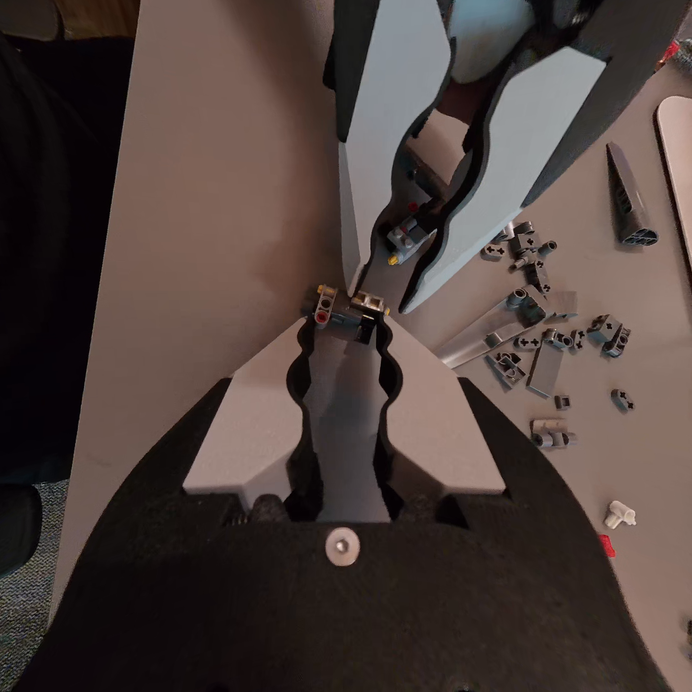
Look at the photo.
viewer distance to the surface at (412,207) ... 17 cm
the surface at (322,91) distance to camera ... 19 cm
the surface at (4,473) depth (from camera) ... 25 cm
direct distance the surface at (540,389)–the surface at (412,207) ... 13 cm
